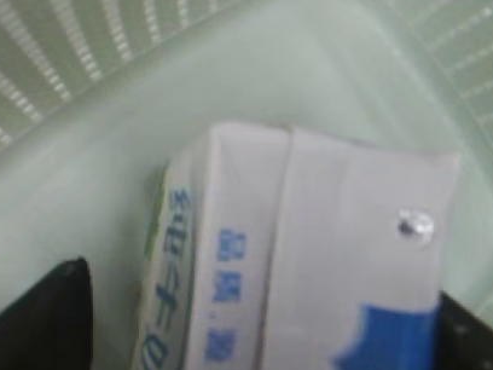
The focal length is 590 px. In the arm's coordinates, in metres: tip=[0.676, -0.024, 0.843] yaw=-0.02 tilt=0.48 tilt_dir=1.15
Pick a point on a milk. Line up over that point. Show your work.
Milk: at (294, 287)
Spot straight below the gripper: (235, 308)
Gap right in the image ~ -0.002 m
Gap up in the image ~ 0.011 m
Image right, in the arm's axes = (cos(yaw), sin(yaw)) = (cos(-0.02), sin(-0.02)) = (1.000, -0.020)
Image up, in the arm's axes = (-sin(yaw), cos(yaw)) = (0.020, 1.000)
Move = gap right * image right + gap up * image up = -0.002 * (1.000, -0.020) + 0.011 * (0.020, 1.000) = (-0.002, 0.011) m
New position = tip + move = (0.676, -0.024) + (-0.002, 0.011) = (0.674, -0.013) m
Length of the move = sqrt((-0.002)**2 + 0.011**2) = 0.011 m
Lined up before moving (within 0.02 m)? 0.011 < 0.02, so yes
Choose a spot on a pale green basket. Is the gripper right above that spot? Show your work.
Pale green basket: at (17, 92)
Spot straight below the gripper: (235, 308)
Gap right in the image ~ -0.050 m
Gap up in the image ~ 0.049 m
Image right, in the arm's axes = (cos(yaw), sin(yaw)) = (cos(-0.02), sin(-0.02)) = (1.000, -0.020)
Image up, in the arm's axes = (-sin(yaw), cos(yaw)) = (0.020, 1.000)
Move = gap right * image right + gap up * image up = -0.050 * (1.000, -0.020) + 0.049 * (0.020, 1.000) = (-0.049, 0.050) m
New position = tip + move = (0.676, -0.024) + (-0.049, 0.050) = (0.627, 0.026) m
Length of the move = sqrt((-0.049)**2 + 0.050**2) = 0.070 m
Lined up (within 0.02 m)? 0.070 >= 0.02, so no
